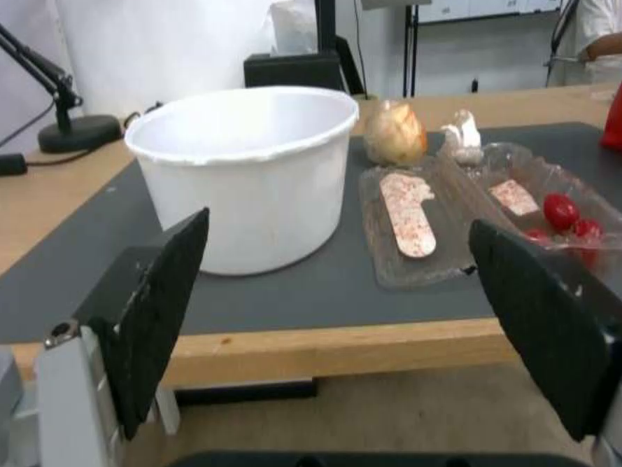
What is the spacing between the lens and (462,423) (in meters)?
1.102

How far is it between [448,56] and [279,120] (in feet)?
9.772

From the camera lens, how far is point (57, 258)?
0.336 m

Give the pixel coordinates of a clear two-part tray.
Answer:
(460, 215)

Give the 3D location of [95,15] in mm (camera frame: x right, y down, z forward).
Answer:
(-498, -379, 771)

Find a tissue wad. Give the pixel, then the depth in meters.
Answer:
(462,134), 0.464 meters

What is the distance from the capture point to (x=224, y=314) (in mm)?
270

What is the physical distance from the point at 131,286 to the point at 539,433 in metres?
1.323

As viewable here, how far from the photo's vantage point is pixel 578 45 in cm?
183.0

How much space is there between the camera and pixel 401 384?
122.9 centimetres

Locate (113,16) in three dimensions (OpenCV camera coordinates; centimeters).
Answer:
(-45.7, -37.7, 77.3)

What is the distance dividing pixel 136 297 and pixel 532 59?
3.671 metres

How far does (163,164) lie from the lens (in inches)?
9.85

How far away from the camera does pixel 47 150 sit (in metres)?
0.621

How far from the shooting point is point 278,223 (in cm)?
28.6

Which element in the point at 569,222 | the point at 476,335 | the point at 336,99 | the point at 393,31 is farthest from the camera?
the point at 393,31

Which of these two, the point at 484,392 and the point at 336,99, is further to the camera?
the point at 484,392

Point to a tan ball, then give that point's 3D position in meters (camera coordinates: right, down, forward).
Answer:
(394, 132), at (0.110, -0.100, 0.446)

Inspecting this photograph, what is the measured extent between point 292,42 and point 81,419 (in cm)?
71.8

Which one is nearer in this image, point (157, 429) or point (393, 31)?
point (157, 429)
